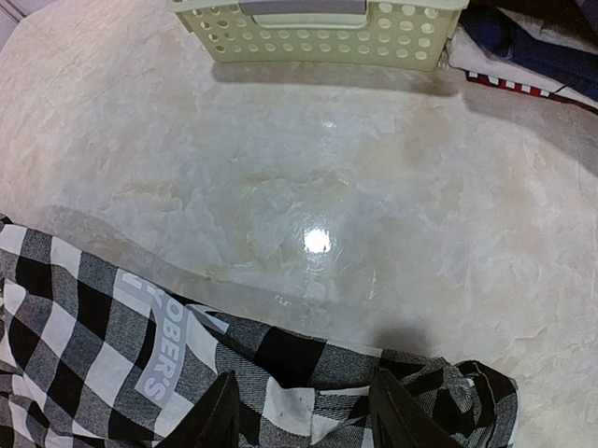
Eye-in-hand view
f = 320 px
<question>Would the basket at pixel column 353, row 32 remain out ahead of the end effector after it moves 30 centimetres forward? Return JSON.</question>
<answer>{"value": false}</answer>
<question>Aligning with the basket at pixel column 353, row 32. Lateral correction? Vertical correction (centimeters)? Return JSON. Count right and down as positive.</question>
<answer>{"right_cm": 4, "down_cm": -13}</answer>
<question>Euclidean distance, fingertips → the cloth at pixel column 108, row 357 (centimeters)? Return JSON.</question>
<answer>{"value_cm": 18}</answer>
